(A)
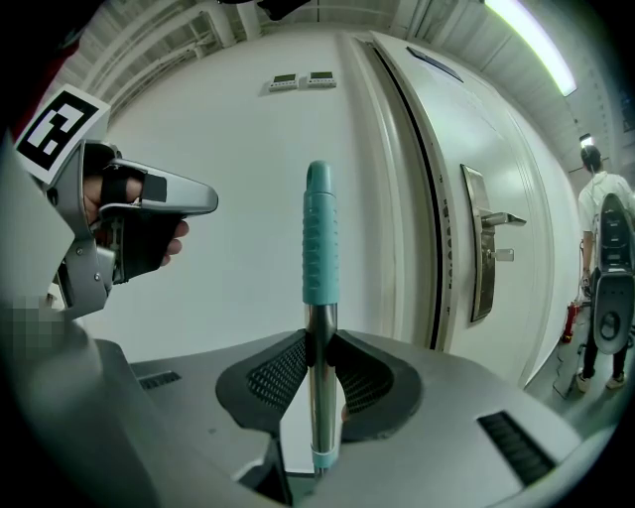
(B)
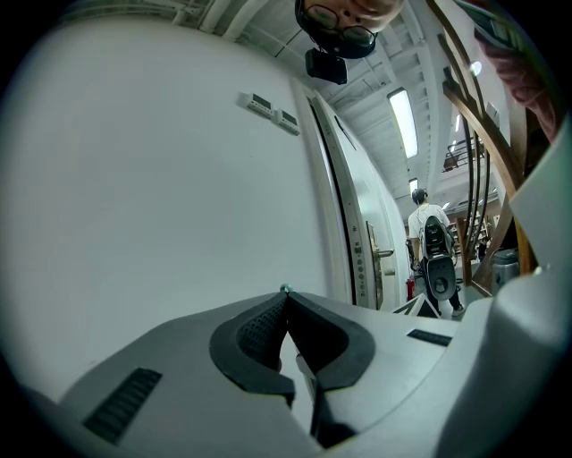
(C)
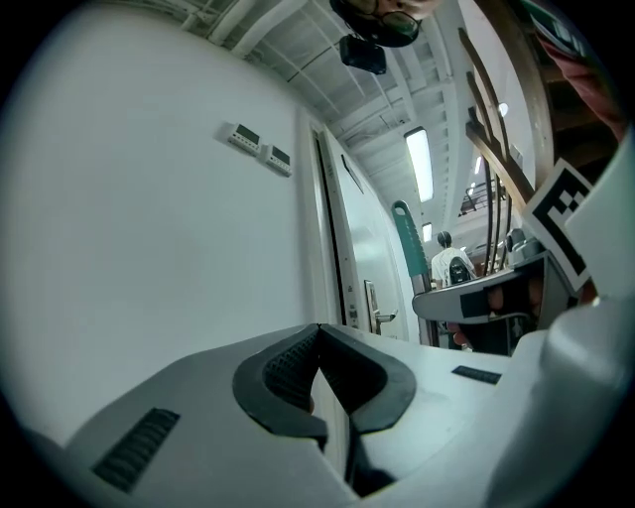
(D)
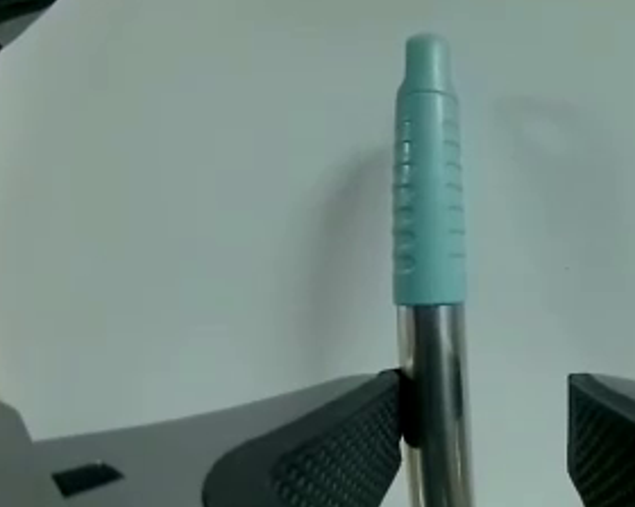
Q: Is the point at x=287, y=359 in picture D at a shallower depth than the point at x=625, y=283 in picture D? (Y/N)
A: N.
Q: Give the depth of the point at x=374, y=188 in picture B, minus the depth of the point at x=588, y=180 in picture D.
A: 34.4 inches.
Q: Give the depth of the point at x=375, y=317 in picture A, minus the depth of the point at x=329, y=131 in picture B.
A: -11.4 inches.
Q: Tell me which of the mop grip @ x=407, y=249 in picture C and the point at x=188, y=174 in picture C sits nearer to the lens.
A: The mop grip @ x=407, y=249 in picture C.
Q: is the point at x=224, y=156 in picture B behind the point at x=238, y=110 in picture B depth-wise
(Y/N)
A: N.
